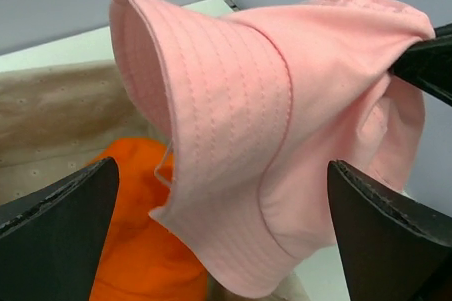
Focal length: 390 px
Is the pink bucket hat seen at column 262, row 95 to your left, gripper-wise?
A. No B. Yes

A.

